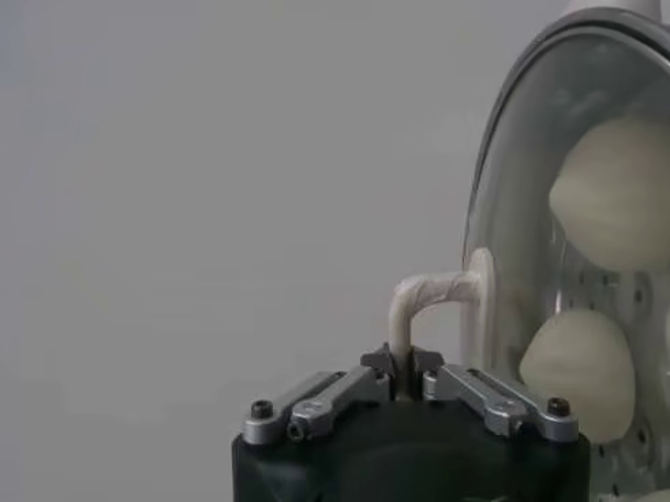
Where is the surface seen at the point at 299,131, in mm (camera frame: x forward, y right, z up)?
(500, -38, 131)

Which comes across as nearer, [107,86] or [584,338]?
[584,338]

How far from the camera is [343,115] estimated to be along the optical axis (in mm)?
498

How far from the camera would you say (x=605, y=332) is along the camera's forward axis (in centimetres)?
24.2

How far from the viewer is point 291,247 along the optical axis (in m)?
0.496

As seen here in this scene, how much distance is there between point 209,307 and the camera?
50.2 cm

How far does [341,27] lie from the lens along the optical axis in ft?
1.652

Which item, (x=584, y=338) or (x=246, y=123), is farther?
(x=246, y=123)

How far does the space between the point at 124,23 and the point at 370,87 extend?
28.4cm

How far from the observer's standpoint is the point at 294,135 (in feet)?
1.641

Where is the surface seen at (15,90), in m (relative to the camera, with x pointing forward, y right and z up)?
(0.526, -0.353, 0.178)

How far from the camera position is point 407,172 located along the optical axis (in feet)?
1.616

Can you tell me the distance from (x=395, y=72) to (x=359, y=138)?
0.085 m

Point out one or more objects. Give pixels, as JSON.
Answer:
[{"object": "handle", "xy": [434, 292]}]

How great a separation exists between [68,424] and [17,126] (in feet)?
1.099

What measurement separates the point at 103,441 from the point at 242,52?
0.457 meters

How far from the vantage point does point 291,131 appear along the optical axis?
0.500m
